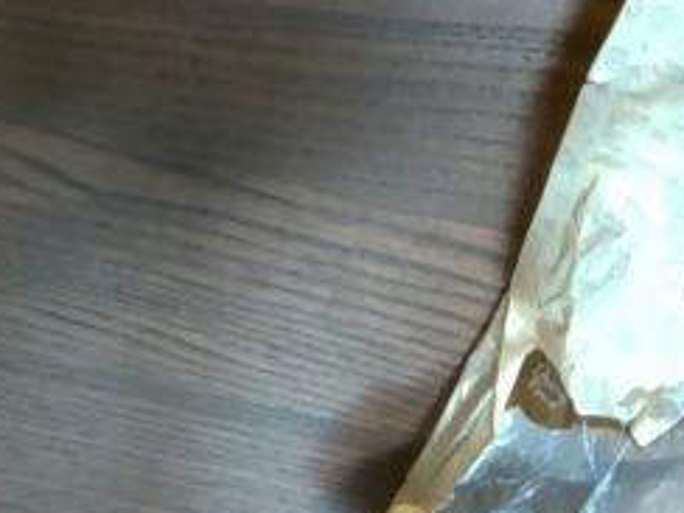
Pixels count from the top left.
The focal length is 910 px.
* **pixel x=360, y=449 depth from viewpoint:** 29.4 cm
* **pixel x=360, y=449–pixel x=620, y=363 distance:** 9.0 cm
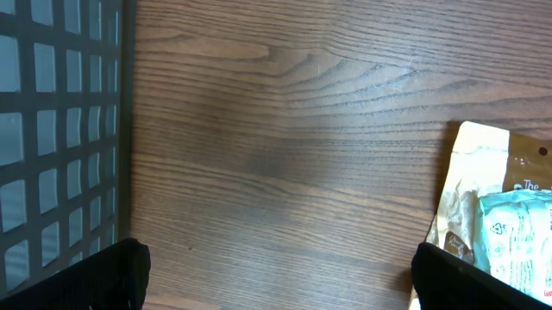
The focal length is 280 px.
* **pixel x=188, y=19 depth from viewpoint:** 25.9 cm
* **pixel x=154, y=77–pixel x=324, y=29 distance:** 16.8 cm
